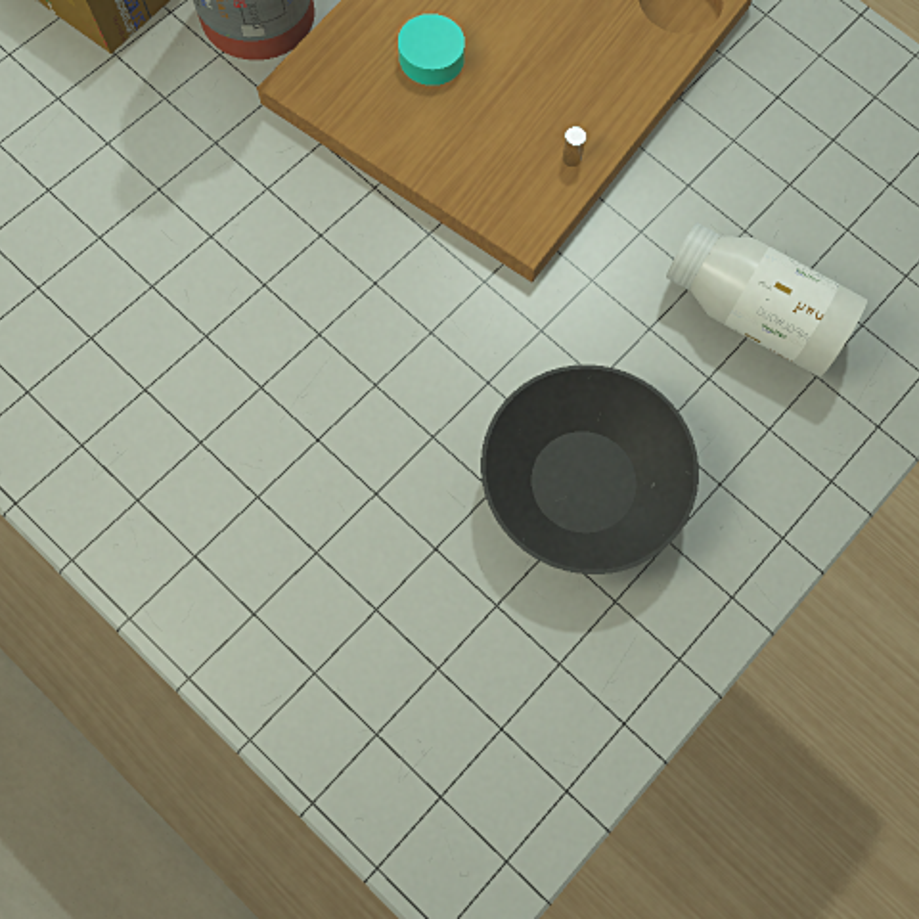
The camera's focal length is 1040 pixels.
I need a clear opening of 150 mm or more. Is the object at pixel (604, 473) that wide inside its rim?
no
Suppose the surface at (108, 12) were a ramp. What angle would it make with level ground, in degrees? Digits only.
90
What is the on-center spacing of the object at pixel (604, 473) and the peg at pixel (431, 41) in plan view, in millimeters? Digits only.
239
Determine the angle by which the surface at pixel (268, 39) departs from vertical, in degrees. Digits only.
1
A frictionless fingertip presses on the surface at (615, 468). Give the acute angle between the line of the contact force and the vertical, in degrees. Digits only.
0
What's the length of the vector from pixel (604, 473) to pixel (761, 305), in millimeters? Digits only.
107
